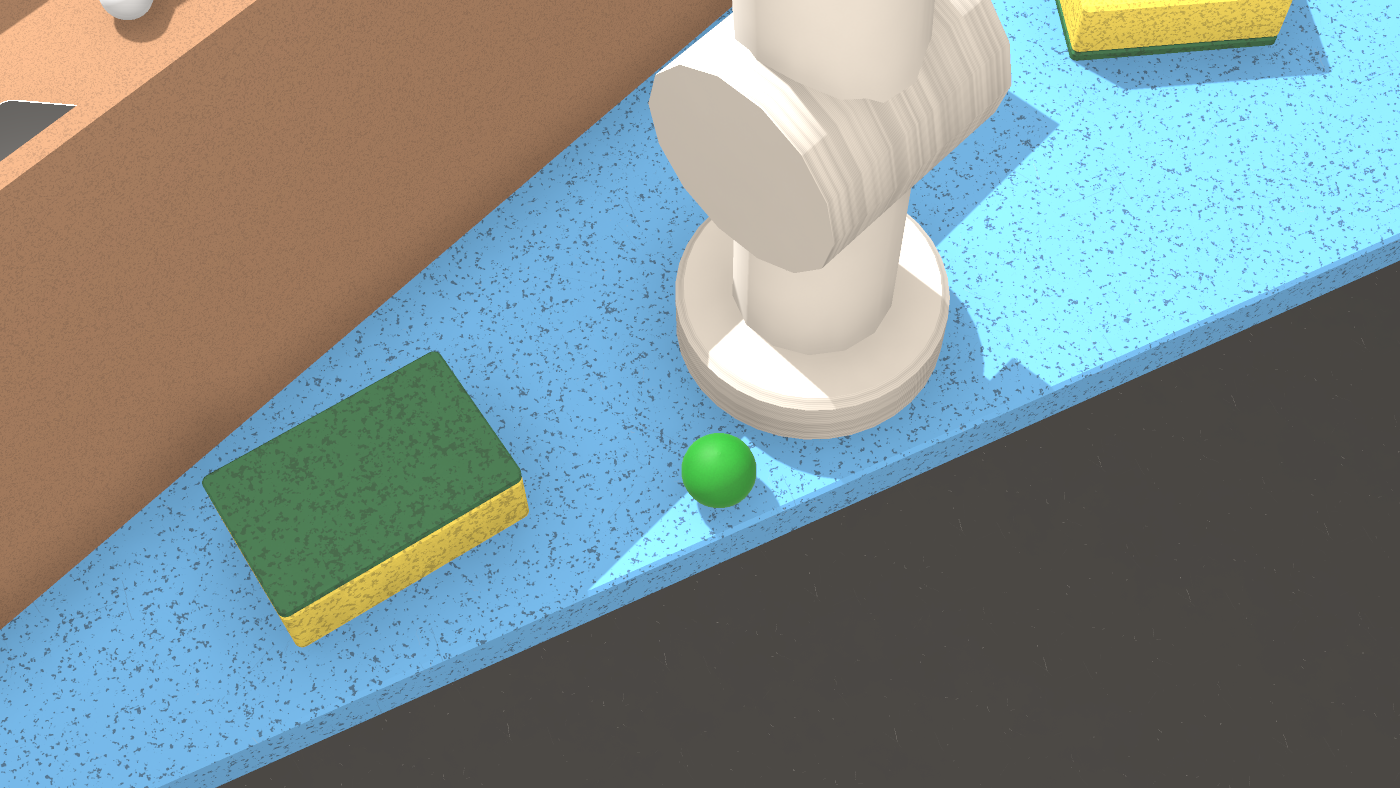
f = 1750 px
1. Please tell me the depth of the sponge seen at (368, 497) as seen from the camera.
(A) 73 centimeters
(B) 122 centimeters
A
2. The ball seen at (719, 470) — depth?
(A) 48 centimeters
(B) 20 centimeters
(C) 75 centimeters
(D) 31 centimeters
C
3. Estimate depth: the spot at (753, 177).
(A) 65 centimeters
(B) 39 centimeters
A
4. How far into the scene is the spot at (335, 538), counting from the camera?
(A) 156 centimeters
(B) 720 centimeters
(C) 335 centimeters
(D) 72 centimeters
D
